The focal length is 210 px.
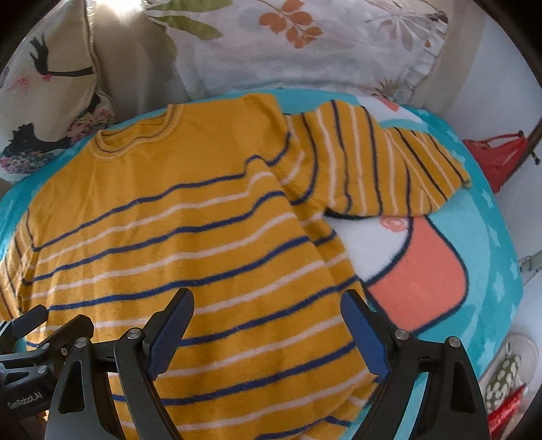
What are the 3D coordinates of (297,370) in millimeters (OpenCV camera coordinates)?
(17, 79, 100)

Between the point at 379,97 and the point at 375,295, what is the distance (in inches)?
13.35

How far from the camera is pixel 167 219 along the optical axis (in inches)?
5.92

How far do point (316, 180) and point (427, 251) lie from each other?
0.137 meters

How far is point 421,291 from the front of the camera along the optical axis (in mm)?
149

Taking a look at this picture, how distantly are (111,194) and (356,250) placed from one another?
230 mm

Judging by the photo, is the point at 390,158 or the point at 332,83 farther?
the point at 332,83

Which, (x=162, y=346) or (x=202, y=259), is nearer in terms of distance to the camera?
(x=162, y=346)

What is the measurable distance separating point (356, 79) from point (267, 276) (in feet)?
1.041

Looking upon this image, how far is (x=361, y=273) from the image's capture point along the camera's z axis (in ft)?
0.505

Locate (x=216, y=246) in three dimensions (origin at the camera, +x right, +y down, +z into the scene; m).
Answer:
(-0.037, 0.010, 0.147)

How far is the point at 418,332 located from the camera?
13.3cm

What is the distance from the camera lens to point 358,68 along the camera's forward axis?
0.216 meters

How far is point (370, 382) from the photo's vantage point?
100 millimetres

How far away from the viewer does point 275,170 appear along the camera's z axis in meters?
0.169

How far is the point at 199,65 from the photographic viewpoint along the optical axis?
0.199 meters

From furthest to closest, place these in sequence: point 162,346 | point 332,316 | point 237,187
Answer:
point 237,187, point 332,316, point 162,346

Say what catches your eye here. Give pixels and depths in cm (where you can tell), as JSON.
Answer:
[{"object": "mustard-yellow sweater", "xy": [175, 237], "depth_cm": 14.5}, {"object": "turquoise blanket", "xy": [474, 237]}]
